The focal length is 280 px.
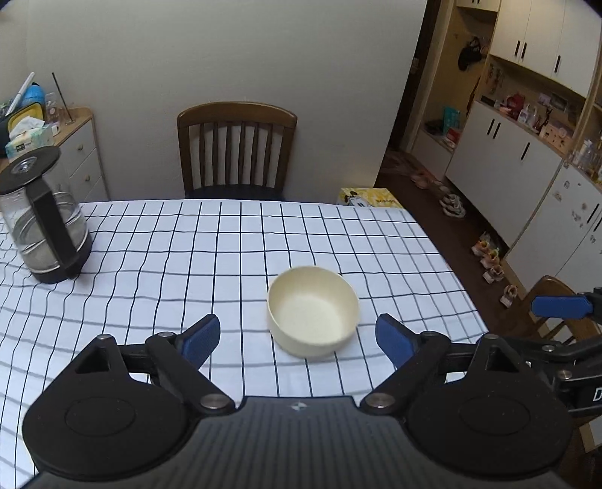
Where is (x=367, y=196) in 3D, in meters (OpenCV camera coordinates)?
(0.322, -0.248, 1.264)

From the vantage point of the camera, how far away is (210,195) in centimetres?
107.5

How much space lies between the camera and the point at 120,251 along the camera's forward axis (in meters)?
0.39

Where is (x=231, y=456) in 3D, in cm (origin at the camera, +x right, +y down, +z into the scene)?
(-1.2, 3.8, 4.1)

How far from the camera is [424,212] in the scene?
2055 millimetres

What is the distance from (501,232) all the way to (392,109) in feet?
4.49

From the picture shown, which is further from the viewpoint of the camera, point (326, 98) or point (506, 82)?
point (506, 82)

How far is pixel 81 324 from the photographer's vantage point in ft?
0.94

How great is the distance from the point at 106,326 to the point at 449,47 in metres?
3.16

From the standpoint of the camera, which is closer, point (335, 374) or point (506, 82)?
point (335, 374)

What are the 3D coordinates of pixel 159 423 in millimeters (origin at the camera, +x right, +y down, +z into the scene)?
(-29, 37, 46)

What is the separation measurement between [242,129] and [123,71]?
0.54 meters

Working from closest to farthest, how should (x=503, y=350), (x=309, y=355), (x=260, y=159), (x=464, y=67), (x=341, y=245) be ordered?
(x=503, y=350)
(x=309, y=355)
(x=341, y=245)
(x=260, y=159)
(x=464, y=67)

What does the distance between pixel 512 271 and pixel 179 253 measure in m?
2.09

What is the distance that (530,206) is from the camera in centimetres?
139.9

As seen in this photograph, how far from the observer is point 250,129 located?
102.0 centimetres

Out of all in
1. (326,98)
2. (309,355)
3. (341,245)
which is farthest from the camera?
(326,98)

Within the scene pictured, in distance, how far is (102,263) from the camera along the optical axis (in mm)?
365

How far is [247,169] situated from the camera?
44.70 inches

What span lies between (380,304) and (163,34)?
3.471ft

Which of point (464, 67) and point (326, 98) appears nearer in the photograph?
point (326, 98)

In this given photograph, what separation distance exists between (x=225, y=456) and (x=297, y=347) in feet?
0.85

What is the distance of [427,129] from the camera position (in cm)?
248.9
